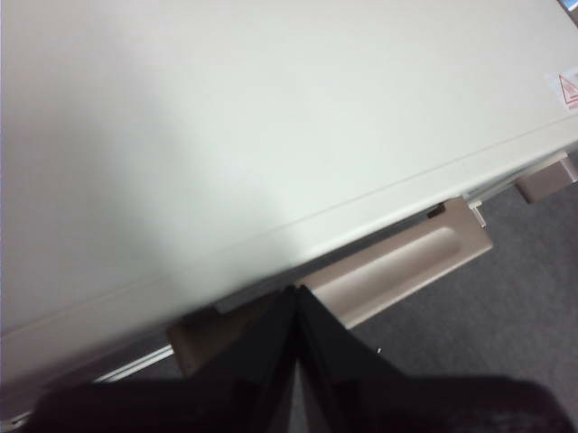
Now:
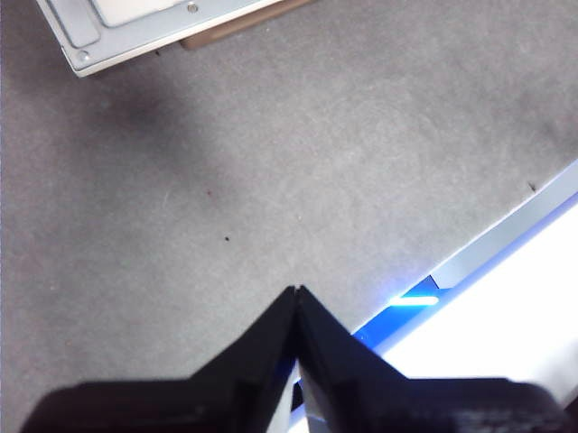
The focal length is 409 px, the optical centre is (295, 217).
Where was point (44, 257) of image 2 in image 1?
out of view
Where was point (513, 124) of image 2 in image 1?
out of view
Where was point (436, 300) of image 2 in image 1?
out of view
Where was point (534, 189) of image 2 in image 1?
out of view
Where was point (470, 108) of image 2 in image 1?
out of view
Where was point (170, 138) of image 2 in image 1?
out of view
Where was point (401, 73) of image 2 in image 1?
out of view
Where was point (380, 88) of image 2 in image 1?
out of view
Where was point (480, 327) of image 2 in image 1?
out of view
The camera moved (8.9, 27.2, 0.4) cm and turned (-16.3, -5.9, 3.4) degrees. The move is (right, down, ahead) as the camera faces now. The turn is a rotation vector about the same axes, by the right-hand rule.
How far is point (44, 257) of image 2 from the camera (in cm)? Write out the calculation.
Match in image 1: out of view, so can't triangulate
Depth by eye ≈ 27.7 cm
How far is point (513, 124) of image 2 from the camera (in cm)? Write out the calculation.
Match in image 1: out of view, so can't triangulate
Depth by eye ≈ 36.7 cm
